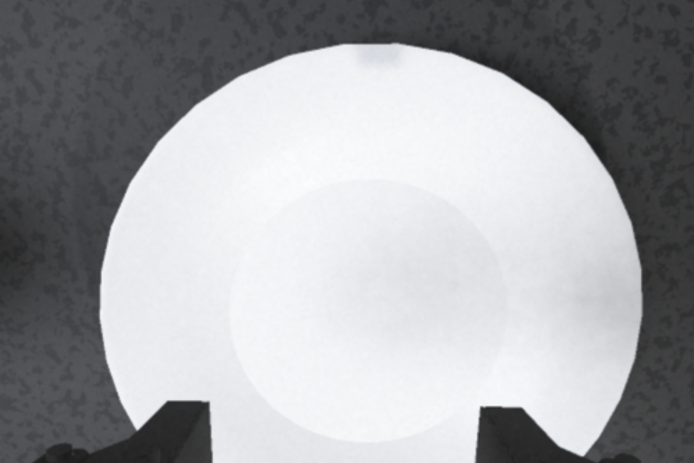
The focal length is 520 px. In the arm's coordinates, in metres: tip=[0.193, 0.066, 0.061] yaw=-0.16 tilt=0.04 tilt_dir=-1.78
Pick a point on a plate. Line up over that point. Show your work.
Plate: at (370, 289)
Where the gripper would land: (346, 330)
Error right in the picture ≈ 0.008 m
Error up in the picture ≈ 0.017 m
Picture right, in the arm's axes = (cos(yaw), sin(yaw)) = (cos(-0.16), sin(-0.16)) = (0.987, -0.159)
Picture up, in the arm's axes = (-sin(yaw), cos(yaw)) = (0.159, 0.987)
Move = error right × picture right + error up × picture up = 0.008 × (0.987, -0.159) + 0.017 × (0.159, 0.987) = (0.011, 0.016) m
Goal = tip + move = (0.193, 0.066) + (0.011, 0.016) = (0.204, 0.082) m
Distance to move = √(0.011² + 0.016²) = 0.019 m
Lined up already (within 0.02 m)? 0.019 < 0.02, so yes
